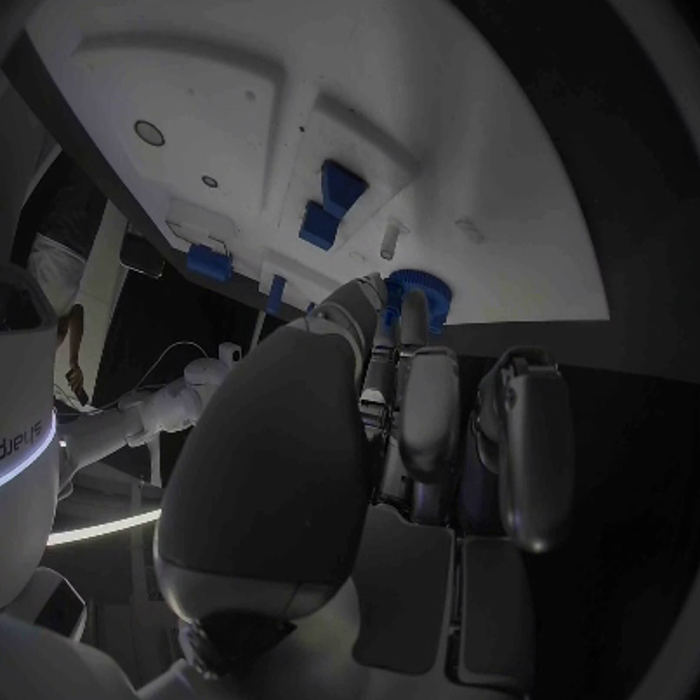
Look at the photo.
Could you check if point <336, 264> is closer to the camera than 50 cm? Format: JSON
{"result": true}
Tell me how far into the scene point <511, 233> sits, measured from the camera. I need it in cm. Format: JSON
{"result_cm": 11}
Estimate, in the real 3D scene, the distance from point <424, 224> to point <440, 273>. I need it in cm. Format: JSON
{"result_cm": 5}
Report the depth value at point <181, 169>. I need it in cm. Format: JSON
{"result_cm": 12}
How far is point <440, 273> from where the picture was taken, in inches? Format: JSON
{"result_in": 7}
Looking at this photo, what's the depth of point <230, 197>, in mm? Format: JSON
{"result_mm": 148}
